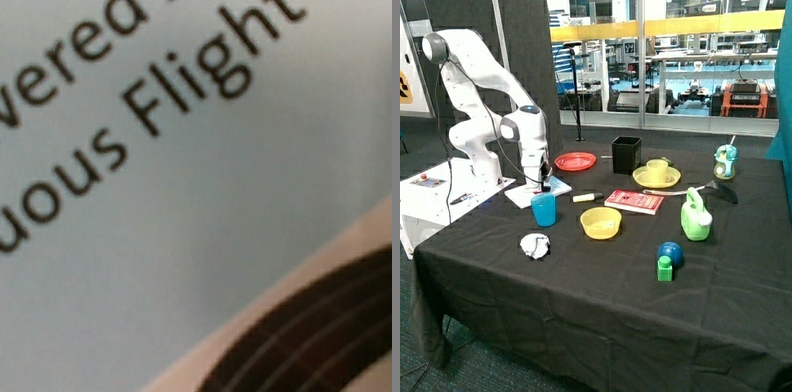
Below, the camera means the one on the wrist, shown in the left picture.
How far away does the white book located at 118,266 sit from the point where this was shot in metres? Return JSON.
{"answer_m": 0.06}
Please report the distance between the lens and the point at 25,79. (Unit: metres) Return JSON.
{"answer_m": 0.06}
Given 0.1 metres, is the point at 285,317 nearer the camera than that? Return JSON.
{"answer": true}
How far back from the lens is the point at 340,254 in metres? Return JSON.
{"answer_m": 0.06}
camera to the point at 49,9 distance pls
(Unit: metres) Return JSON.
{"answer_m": 0.06}
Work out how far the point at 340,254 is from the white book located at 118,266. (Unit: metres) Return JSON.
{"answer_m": 0.02}
